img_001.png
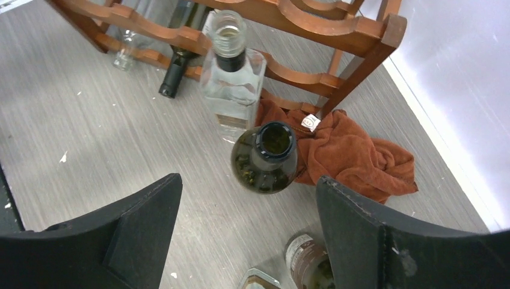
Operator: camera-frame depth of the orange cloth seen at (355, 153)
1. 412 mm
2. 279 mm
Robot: 1
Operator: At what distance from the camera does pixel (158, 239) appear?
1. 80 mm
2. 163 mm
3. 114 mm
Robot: 3
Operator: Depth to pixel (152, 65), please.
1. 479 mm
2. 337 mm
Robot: 1
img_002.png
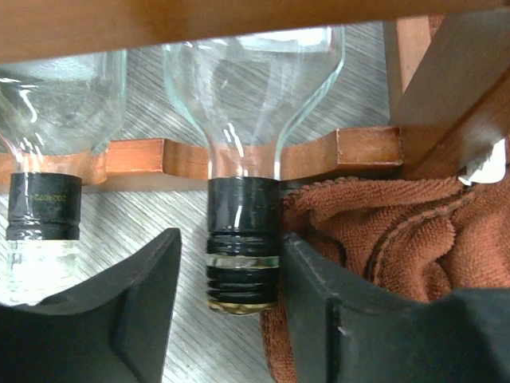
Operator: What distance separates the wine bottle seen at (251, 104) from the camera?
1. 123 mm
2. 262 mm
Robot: 1
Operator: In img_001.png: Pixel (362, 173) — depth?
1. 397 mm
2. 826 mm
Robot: 1
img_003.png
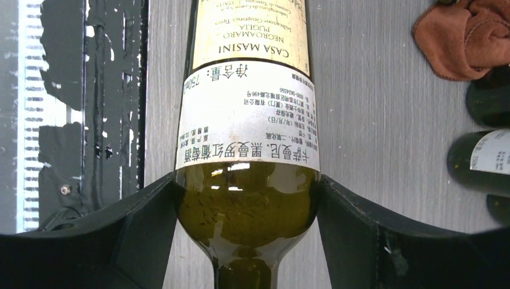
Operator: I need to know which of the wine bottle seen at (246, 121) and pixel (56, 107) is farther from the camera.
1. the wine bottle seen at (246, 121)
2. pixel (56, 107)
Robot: 2
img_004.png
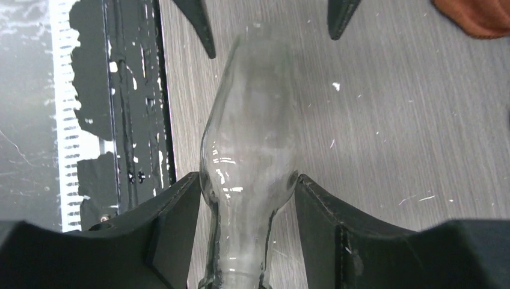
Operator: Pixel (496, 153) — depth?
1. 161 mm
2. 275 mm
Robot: 2
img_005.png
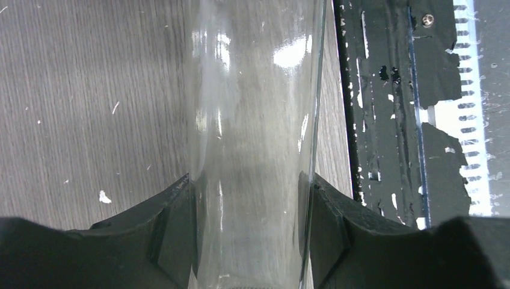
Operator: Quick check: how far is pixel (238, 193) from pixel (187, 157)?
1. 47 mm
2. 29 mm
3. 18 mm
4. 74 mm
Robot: 1
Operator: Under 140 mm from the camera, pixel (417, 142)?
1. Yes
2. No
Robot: 2
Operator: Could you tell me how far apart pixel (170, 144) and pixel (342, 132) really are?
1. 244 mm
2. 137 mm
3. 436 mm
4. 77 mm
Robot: 2
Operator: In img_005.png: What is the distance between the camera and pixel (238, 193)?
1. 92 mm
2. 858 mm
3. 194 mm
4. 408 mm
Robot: 3
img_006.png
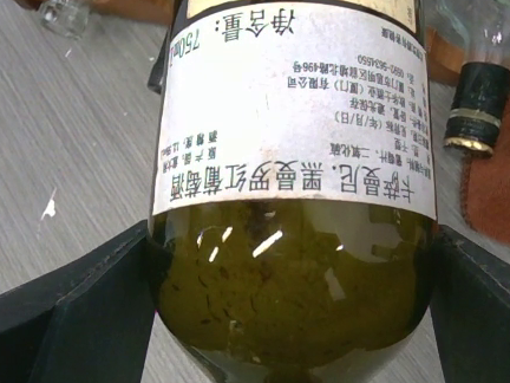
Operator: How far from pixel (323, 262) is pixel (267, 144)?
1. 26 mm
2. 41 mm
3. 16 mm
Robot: 1
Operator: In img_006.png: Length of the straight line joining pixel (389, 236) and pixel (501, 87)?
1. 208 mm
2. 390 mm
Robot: 1
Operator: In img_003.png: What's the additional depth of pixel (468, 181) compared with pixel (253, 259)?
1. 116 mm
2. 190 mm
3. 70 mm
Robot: 2
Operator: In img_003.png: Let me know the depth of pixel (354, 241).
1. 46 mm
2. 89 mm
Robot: 2
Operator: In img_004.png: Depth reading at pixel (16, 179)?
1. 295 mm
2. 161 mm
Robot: 1
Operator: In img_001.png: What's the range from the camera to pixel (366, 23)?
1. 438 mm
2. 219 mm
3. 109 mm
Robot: 2
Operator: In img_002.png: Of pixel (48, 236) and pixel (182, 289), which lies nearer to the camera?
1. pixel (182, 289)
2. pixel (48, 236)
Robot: 2
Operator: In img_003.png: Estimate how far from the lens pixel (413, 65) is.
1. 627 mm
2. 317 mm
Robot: 2
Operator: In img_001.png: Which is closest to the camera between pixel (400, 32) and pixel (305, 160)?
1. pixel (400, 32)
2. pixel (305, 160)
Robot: 1
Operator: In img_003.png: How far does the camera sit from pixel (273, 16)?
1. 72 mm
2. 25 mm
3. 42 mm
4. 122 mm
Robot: 4
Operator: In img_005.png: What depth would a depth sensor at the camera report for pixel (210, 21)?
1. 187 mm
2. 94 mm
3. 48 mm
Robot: 1
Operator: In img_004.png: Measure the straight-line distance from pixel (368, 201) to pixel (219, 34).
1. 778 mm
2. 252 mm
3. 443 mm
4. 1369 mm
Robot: 2
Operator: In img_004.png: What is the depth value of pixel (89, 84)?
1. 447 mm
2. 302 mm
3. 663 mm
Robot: 2
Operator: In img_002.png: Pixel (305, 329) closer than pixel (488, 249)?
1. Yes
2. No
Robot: 1
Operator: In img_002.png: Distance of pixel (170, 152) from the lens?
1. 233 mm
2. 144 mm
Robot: 2
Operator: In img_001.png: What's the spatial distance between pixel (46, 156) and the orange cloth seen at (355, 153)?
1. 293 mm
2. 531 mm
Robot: 2
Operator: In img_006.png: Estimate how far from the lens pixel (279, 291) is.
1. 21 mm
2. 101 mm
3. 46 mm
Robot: 2
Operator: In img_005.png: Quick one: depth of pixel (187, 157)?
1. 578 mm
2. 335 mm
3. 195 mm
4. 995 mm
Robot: 3
